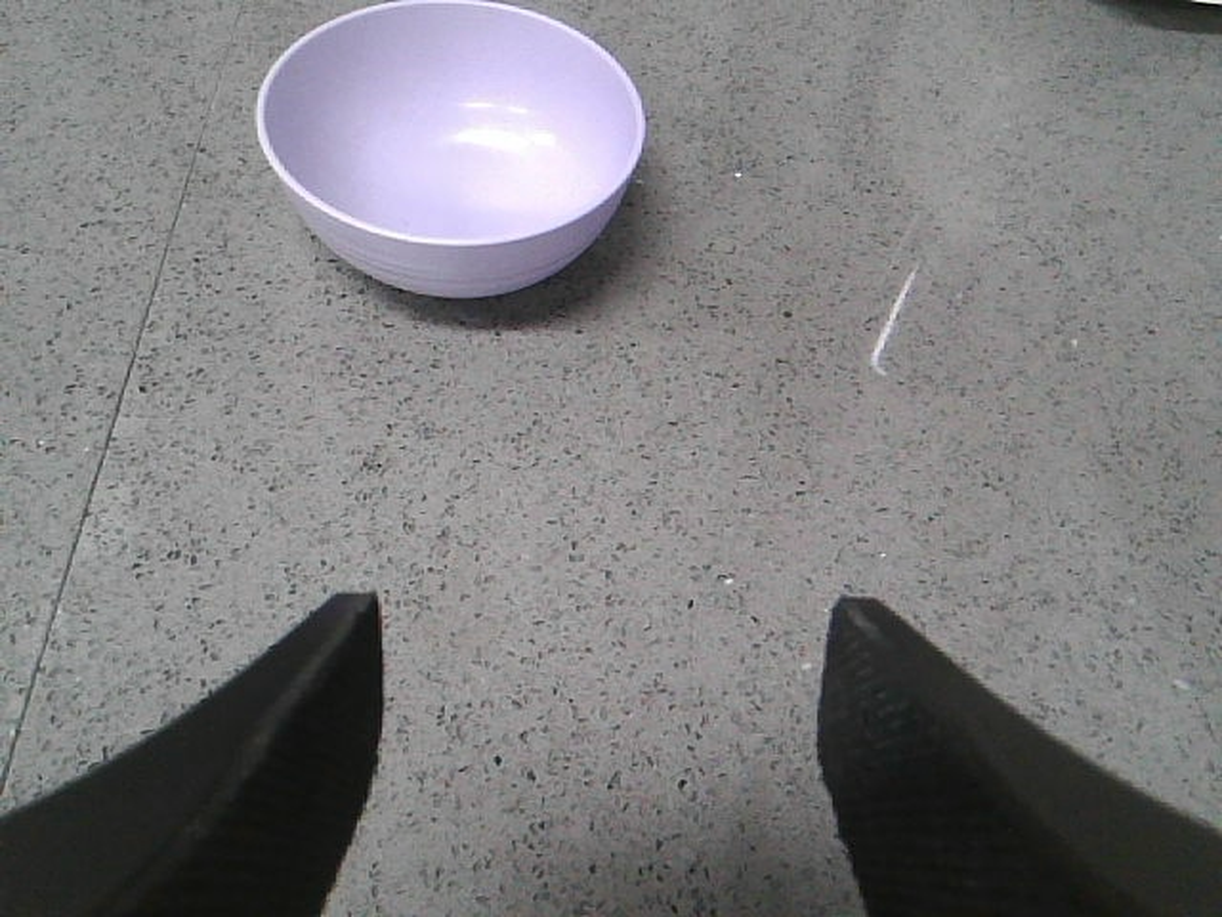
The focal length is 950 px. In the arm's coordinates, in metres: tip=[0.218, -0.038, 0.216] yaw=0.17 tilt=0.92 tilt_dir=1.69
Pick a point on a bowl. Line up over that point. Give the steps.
Bowl: at (453, 144)
Going straight down, the gripper lands at: (556, 849)
Offset right in the image ≈ -0.053 m
Offset up in the image ≈ 0.264 m
Image right, in the arm's axes = (cos(yaw), sin(yaw)) = (cos(0.17), sin(0.17)) = (0.986, 0.169)
Image up, in the arm's axes = (-sin(yaw), cos(yaw)) = (-0.169, 0.986)
Move = offset right × image right + offset up × image up = -0.053 × (0.986, 0.169) + 0.264 × (-0.169, 0.986) = (-0.097, 0.251) m
New position = tip + move = (0.218, -0.038) + (-0.097, 0.251) = (0.121, 0.213) m
Length of the move = √((-0.097)² + 0.251²) = 0.269 m
Lined up to begin with (within 0.02 m)? 0.269 ≥ 0.02, so no
